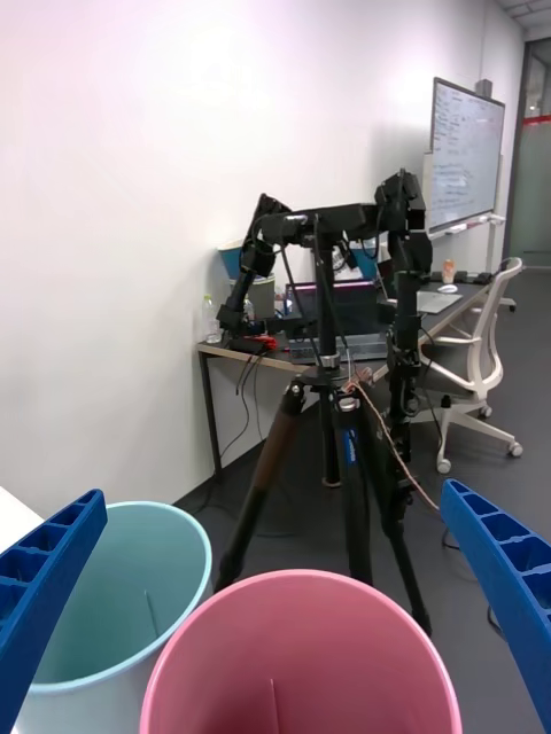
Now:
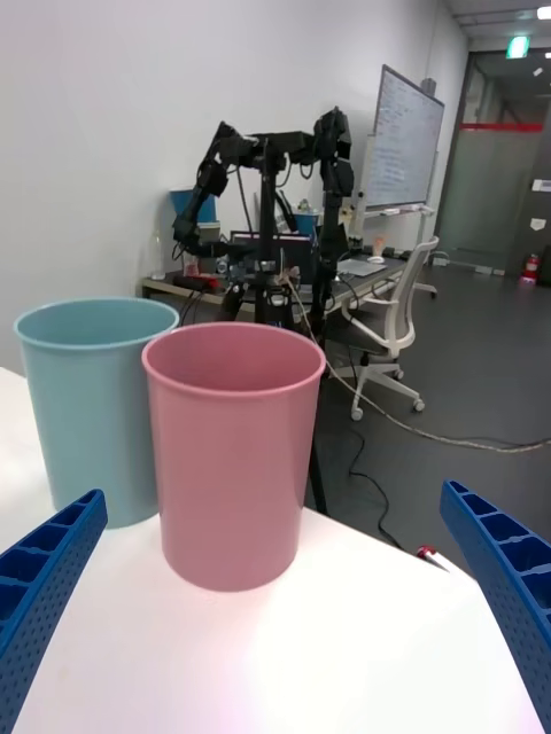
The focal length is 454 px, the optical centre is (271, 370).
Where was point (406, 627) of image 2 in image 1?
out of view
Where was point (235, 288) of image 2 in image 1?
[295, 389]
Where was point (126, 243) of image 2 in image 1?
[178, 310]
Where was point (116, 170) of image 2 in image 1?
[161, 238]
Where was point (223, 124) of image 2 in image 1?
[264, 196]
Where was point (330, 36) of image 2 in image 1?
[372, 58]
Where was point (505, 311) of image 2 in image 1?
out of view
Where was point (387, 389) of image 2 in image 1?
[475, 432]
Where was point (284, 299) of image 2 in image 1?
[355, 402]
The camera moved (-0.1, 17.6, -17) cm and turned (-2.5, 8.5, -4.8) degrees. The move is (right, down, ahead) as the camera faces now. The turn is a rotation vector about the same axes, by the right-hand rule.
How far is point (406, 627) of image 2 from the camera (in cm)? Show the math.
Same point in image 1: out of view, so can't triangulate
Depth ≈ 41.1 cm
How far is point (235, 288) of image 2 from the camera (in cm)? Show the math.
Same point in image 1: (295, 389)
Lens distortion: small
With the camera's turn undone = (295, 389) rotated by (2.5, -8.5, 4.8) degrees = (227, 368)
Disparity in y = 368 − 288 = 80 px
Pixels from centre = 368 − 370 = -2 px
Depth = (focal length × move down − pixels from centre × move ahead) ÷ disparity = (454 × 17.6 − (-2) × (-17)) ÷ 80 = (7990.4 − 34) ÷ 80 = 7956.4 ÷ 80 = 99.5 cm
